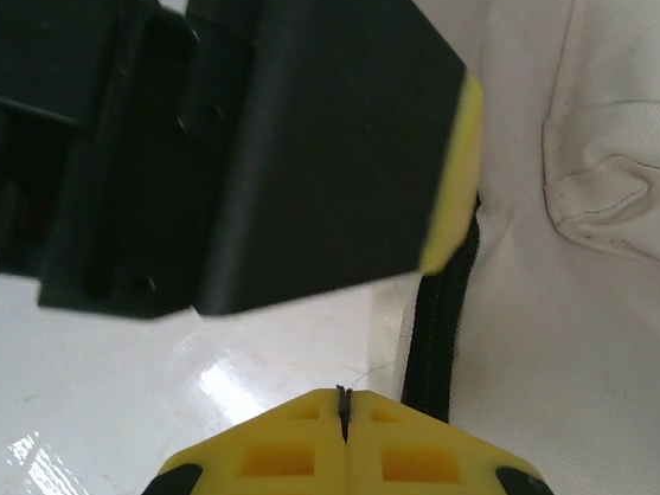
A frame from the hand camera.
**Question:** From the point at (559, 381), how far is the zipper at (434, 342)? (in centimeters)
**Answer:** 5.6

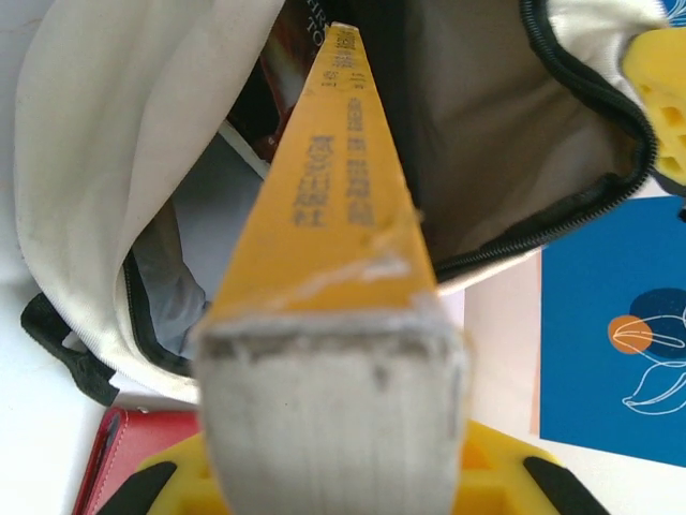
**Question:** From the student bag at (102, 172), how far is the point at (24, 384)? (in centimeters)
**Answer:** 11.0

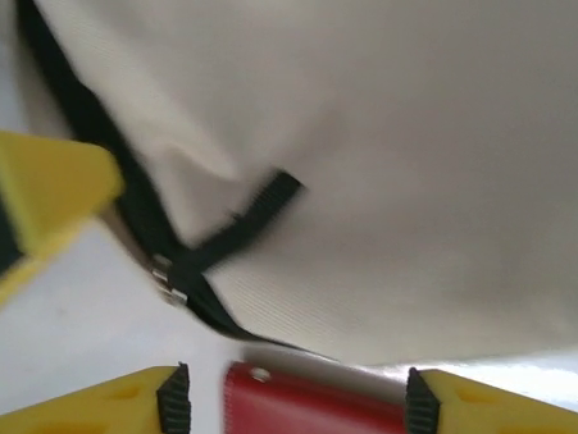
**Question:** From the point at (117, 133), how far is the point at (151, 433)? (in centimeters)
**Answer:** 13.4

